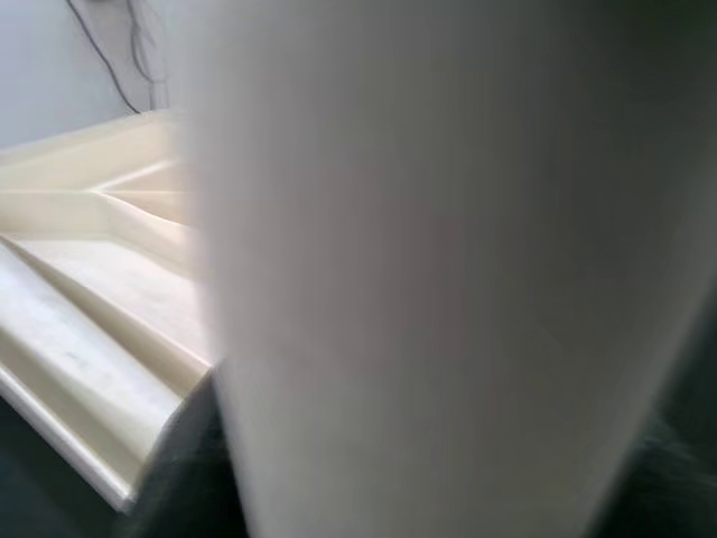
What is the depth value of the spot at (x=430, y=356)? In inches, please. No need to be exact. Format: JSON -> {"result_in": 2}
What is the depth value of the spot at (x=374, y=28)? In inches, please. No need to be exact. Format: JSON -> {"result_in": 2}
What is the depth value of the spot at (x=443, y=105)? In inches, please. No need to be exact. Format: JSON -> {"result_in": 2}
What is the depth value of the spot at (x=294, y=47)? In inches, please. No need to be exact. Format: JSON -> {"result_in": 2}
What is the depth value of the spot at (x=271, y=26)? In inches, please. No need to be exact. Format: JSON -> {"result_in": 2}
